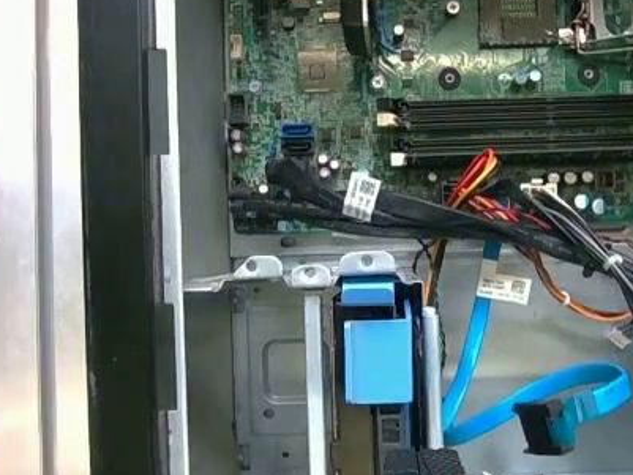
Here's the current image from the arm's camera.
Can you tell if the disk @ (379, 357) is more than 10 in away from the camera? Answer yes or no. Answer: No
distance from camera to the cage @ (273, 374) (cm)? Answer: About 36.0 cm from the camera.
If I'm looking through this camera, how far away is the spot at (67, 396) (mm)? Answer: It's 378 mm away.
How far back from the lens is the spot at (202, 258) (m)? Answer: I'd estimate 0.295 m.
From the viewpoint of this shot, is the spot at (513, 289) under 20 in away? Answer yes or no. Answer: Yes
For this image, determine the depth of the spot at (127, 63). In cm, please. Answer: 18.9 cm.
